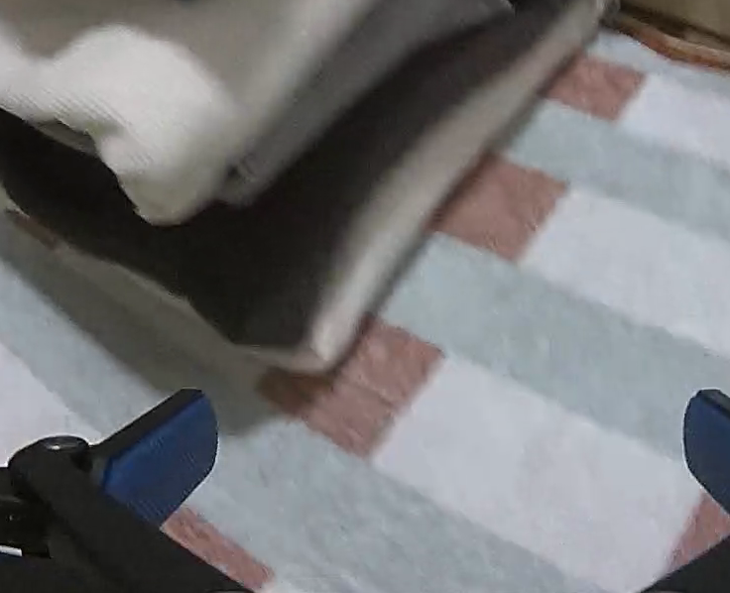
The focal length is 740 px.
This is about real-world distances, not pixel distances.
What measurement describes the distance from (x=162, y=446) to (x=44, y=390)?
11.63 inches

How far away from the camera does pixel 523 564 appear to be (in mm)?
288

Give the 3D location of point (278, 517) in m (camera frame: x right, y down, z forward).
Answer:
(-0.039, 0.097, 0.316)

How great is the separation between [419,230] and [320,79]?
132mm

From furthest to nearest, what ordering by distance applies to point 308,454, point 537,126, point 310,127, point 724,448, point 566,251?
point 537,126 → point 566,251 → point 308,454 → point 310,127 → point 724,448

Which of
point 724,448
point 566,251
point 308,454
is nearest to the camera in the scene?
point 724,448

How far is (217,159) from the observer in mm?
242

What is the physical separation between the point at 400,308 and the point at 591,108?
199 mm

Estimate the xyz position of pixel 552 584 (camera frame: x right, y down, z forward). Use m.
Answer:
(0.074, 0.119, 0.281)

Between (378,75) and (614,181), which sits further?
(614,181)

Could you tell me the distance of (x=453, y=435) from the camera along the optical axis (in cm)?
33.1

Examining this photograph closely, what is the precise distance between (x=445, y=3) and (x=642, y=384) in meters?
0.207

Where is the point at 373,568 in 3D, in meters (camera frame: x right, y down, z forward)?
(0.002, 0.114, 0.297)

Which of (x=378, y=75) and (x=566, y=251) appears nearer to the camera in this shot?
(x=378, y=75)

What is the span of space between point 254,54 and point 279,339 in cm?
12.8

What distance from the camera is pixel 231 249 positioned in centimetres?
30.1

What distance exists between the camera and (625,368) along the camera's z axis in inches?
13.36

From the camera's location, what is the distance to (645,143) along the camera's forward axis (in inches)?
17.07

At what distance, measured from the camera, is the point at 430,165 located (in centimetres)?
37.9

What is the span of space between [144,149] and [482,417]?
193mm

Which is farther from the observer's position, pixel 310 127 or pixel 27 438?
pixel 27 438

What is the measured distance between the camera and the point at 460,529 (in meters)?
0.303

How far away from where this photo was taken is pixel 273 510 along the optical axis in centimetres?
31.9
